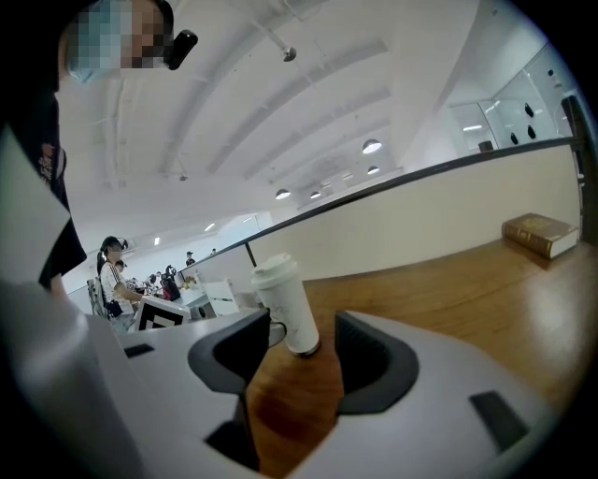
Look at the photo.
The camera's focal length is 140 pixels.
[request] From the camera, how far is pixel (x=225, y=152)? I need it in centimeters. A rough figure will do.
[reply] approx. 321 cm
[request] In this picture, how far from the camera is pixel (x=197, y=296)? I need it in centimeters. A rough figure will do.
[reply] approx. 93 cm
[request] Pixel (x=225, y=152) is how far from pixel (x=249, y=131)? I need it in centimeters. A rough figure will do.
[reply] approx. 89 cm
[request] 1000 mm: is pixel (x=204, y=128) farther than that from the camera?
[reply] yes
